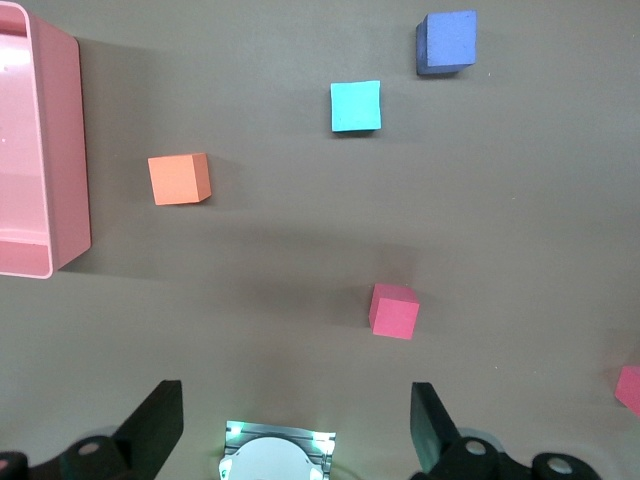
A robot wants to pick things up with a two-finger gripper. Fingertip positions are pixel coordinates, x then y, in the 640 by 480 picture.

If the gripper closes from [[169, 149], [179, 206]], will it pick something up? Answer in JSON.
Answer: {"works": true}

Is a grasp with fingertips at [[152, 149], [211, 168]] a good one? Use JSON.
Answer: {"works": true}

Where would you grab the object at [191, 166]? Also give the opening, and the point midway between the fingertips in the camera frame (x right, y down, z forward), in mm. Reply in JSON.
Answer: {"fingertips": [[176, 144], [187, 208]], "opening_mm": 89, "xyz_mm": [-196, -93, 536]}

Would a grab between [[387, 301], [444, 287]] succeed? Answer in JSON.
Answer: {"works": false, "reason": "finger_hits_object"}

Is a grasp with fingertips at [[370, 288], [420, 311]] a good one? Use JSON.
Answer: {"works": true}

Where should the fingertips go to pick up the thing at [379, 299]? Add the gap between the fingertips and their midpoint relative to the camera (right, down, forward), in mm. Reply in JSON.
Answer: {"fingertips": [[364, 308], [418, 315]], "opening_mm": 83, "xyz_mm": [103, 102, 583]}

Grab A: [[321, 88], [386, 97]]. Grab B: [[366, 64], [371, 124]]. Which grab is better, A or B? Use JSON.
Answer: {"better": "A", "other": "finger_hits_object"}

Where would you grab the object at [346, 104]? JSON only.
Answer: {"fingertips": [[323, 110], [383, 106]]}

